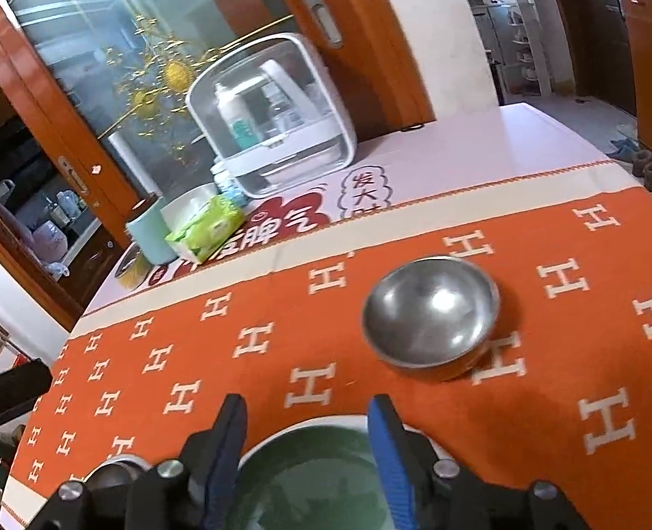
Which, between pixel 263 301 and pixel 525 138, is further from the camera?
pixel 525 138

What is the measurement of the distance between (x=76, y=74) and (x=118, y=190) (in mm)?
382

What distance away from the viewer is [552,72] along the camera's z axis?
2.22 metres

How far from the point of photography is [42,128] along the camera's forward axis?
718mm

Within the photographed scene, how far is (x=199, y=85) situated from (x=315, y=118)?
239 millimetres

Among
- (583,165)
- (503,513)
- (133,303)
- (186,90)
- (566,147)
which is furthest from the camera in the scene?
(186,90)

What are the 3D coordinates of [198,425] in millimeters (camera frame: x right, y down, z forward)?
(-138, 171, 327)

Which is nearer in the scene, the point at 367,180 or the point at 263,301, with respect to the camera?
the point at 263,301

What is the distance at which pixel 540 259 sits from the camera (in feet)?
1.02

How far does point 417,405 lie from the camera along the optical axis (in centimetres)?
25.8

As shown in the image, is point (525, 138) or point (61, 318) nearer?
point (525, 138)

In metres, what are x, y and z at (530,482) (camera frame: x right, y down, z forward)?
(0.145, 0.142, 0.173)

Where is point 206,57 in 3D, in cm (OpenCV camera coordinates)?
(-25.7, -48.0, 65.0)

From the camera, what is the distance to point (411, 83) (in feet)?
2.14

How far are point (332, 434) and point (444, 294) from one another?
14.9cm

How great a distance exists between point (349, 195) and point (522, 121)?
381 millimetres

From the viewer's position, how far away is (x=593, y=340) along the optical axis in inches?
8.85

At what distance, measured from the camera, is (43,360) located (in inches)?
52.31

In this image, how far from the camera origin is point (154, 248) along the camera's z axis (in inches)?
25.77

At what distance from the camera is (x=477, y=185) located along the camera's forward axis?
447mm

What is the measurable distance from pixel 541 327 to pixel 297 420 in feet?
0.78

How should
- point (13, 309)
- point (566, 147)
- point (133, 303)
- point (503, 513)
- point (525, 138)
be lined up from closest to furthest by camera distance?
point (503, 513) < point (566, 147) < point (525, 138) < point (133, 303) < point (13, 309)

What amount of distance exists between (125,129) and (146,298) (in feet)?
1.61
